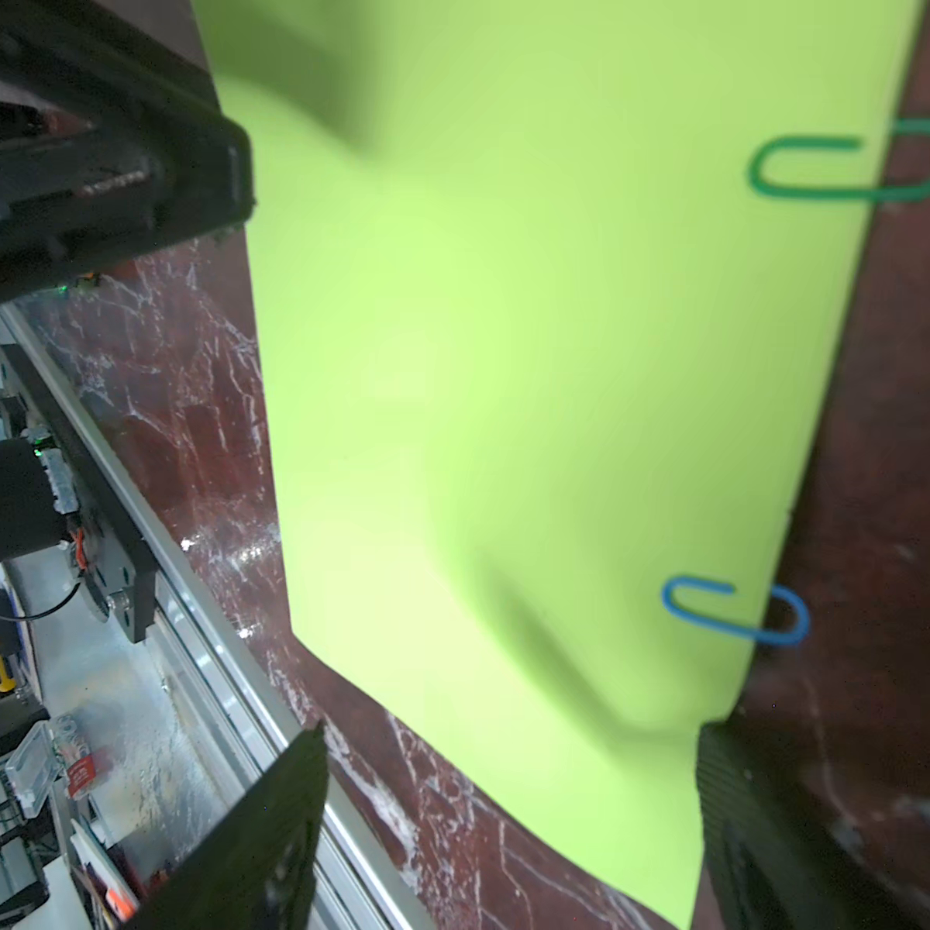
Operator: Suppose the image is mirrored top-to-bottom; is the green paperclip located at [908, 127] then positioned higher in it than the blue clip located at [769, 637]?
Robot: no
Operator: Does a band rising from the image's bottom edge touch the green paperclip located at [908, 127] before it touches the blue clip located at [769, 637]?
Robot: no
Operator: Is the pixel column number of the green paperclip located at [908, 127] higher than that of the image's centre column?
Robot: yes
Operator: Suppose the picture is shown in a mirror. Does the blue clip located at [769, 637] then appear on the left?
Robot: yes
